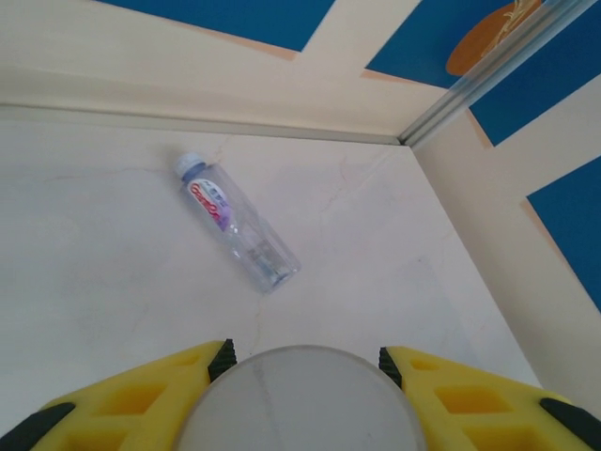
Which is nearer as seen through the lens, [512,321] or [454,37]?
[454,37]

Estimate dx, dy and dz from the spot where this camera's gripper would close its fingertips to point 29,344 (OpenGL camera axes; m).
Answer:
(-0.217, -0.060, -0.197)

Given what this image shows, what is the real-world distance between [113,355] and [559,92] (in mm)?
744

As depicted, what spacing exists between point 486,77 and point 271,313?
23.31 inches

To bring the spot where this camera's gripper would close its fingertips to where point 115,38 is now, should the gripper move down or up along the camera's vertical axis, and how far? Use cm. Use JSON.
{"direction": "up", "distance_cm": 22.2}

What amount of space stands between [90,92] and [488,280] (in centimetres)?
73.0

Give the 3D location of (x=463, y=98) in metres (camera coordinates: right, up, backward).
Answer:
(0.317, 0.247, -0.715)

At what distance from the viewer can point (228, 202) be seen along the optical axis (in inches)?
15.59

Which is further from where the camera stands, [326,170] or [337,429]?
[326,170]

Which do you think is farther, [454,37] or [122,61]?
[454,37]

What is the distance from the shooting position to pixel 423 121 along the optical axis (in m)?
0.777

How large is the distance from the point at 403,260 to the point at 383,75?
0.300m

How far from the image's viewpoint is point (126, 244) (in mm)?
370

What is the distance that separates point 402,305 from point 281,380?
503 mm

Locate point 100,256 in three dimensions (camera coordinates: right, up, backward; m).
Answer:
(-0.192, -0.030, -0.352)

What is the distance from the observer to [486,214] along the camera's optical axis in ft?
2.354

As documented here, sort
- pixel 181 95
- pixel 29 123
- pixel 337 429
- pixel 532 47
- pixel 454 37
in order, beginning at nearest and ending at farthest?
pixel 337 429 → pixel 29 123 → pixel 181 95 → pixel 454 37 → pixel 532 47

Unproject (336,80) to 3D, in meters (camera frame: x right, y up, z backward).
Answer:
(0.054, 0.220, -0.560)

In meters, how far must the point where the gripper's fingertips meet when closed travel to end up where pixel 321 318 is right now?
0.370

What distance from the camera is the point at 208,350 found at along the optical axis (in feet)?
0.276

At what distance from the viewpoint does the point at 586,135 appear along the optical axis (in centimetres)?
58.9

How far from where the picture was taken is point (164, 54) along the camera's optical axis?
40.7 cm

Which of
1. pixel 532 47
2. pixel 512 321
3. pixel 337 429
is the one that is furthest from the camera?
pixel 512 321

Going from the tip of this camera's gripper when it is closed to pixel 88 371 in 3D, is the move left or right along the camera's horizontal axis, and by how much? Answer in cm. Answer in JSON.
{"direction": "left", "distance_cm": 17.7}

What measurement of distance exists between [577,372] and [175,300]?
67.4 cm

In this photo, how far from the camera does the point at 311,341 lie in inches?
16.94

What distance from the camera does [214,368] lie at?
7.8 centimetres
